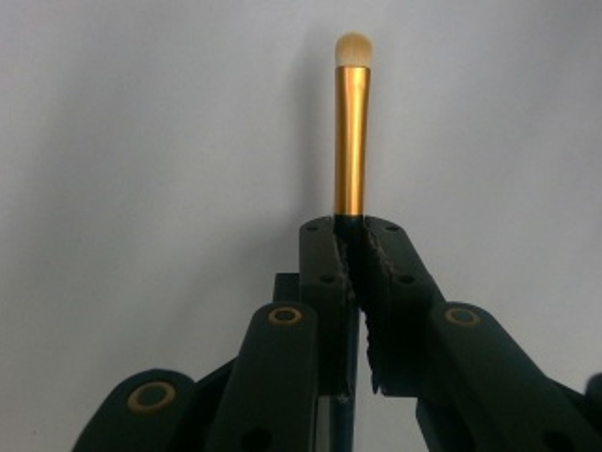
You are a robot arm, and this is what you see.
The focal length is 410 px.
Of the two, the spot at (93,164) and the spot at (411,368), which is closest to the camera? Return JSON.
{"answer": "spot at (411,368)"}

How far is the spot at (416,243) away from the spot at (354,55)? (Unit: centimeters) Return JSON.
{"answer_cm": 6.2}

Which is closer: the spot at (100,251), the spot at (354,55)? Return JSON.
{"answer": "spot at (354,55)"}

